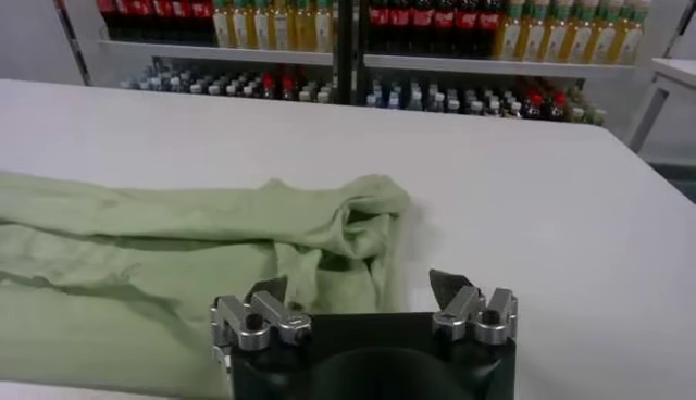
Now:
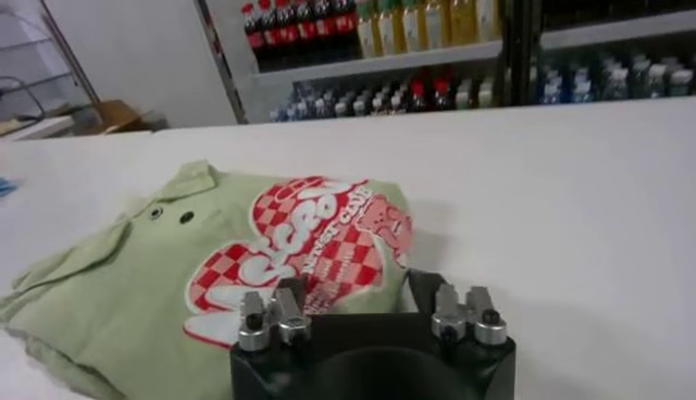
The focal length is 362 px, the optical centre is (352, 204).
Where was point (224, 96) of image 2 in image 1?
[70, 57]
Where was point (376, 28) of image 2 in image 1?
[231, 21]
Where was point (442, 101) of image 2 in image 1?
[287, 96]
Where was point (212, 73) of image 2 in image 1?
[55, 28]
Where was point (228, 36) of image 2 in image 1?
out of view
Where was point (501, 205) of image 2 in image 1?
[239, 156]
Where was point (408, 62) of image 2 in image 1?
[258, 57]
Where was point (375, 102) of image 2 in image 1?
[229, 88]
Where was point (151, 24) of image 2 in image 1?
out of view
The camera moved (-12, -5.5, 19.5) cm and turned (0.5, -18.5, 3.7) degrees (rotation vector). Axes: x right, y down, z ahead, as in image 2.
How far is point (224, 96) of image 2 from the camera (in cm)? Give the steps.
Same point in image 1: (70, 57)
Lens distortion: small
Corrected for the turn = (70, 57) rotated by (-0.5, 18.5, -3.7) degrees = (218, 97)
Shift in x = 218 - 224 = -6 px, too small to triangulate
Estimated depth: about 233.7 cm
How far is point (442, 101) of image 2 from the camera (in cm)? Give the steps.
Same point in image 1: (287, 96)
Lens distortion: small
Corrected for the turn = (287, 96) rotated by (-0.5, 18.5, -3.7) degrees = (398, 101)
Shift in x = 398 - 442 = -44 px
Pixels from centre = 398 - 352 = 46 px
Depth = (focal length * move right - pixels from centre * move ahead) / shift = (362 * (-12) - 46 * 19.5) / (-44) = (-4344 - 897) / (-44) = -5241 / (-44) = 119.1 cm
